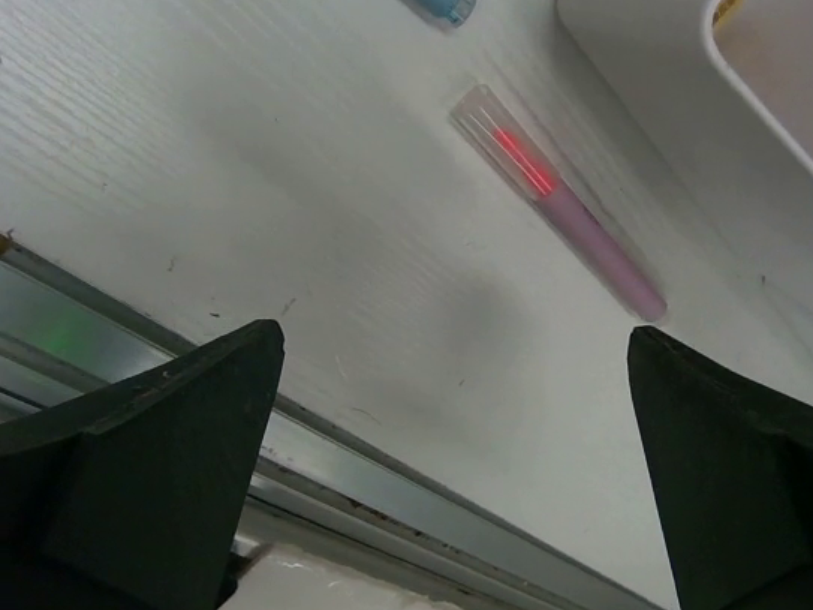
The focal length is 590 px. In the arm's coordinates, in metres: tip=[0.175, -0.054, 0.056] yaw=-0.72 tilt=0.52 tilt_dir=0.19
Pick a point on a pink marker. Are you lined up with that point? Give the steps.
Pink marker: pixel (484, 119)
Going straight down, the gripper lands at: (409, 256)
Error right in the image ≈ 0.025 m
Error up in the image ≈ 0.042 m
Image right, in the arm's axes = (cos(yaw), sin(yaw)) = (cos(-0.72), sin(-0.72)) = (0.752, -0.659)
Image up, in the arm's axes = (-sin(yaw), cos(yaw)) = (0.659, 0.752)
Move = error right * image right + error up * image up = 0.025 * (0.752, -0.659) + 0.042 * (0.659, 0.752) = (0.046, 0.015) m
New position = tip + move = (0.175, -0.054) + (0.046, 0.015) = (0.221, -0.039) m
Length of the move = sqrt(0.046^2 + 0.015^2) = 0.048 m
Lined up (within 0.02 m)? 0.048 >= 0.02, so no
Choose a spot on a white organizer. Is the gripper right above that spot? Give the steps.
White organizer: pixel (803, 114)
Going straight down, the gripper lands at: (409, 256)
Error right in the image ≈ 0.087 m
Error up in the image ≈ 0.051 m
Image right, in the arm's axes = (cos(yaw), sin(yaw)) = (cos(-0.72), sin(-0.72)) = (0.752, -0.659)
Image up, in the arm's axes = (-sin(yaw), cos(yaw)) = (0.659, 0.752)
Move = error right * image right + error up * image up = 0.087 * (0.752, -0.659) + 0.051 * (0.659, 0.752) = (0.099, -0.019) m
New position = tip + move = (0.175, -0.054) + (0.099, -0.019) = (0.274, -0.073) m
Length of the move = sqrt(0.099^2 + (-0.019)^2) = 0.101 m
Lined up (within 0.02 m)? 0.101 >= 0.02, so no
